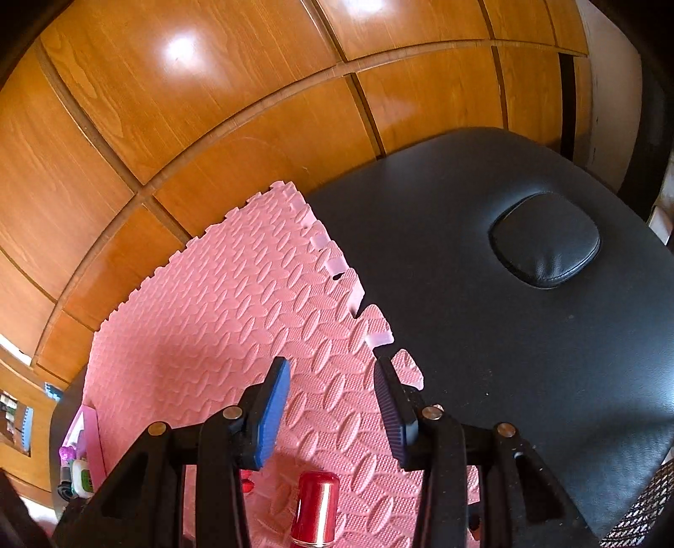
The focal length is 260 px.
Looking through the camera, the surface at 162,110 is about twenty-five centimetres away.
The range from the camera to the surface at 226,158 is thirty-five centimetres.
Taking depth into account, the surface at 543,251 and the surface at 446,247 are eleven centimetres apart.
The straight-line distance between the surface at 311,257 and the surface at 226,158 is twenty-five centimetres.
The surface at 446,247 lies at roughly twenty-three centimetres from the camera.
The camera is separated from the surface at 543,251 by nineteen centimetres.
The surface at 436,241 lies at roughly twenty-four centimetres from the camera.
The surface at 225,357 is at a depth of twenty-three centimetres.
